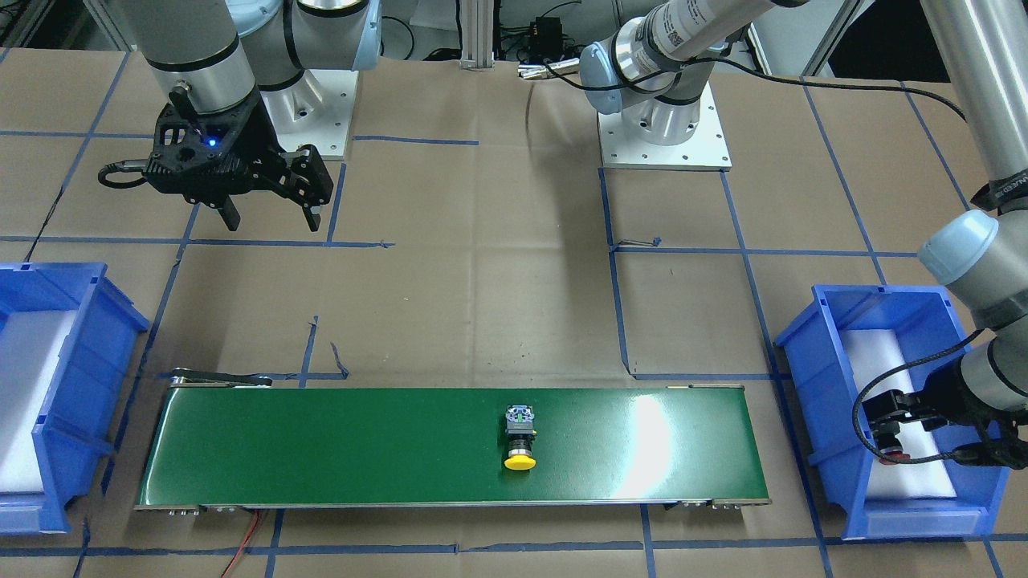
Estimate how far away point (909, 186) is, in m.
1.09
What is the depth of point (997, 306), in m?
0.55
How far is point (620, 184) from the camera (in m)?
1.06
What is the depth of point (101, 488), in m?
0.75
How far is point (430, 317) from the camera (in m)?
0.90
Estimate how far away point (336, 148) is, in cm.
105.1
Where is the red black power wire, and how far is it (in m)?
(250, 535), 0.727 m
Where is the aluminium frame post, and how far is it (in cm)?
(477, 16), 108.8 cm
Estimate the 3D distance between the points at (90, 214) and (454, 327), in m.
0.67
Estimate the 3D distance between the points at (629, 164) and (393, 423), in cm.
66.1
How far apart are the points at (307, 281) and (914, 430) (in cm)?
95.1
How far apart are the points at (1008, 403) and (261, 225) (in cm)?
106.6
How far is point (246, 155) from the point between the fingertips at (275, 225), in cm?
13.2
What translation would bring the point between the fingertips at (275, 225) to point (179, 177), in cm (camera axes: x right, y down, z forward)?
-0.4, -1.8, -17.6
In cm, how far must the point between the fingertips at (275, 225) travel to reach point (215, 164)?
17.9
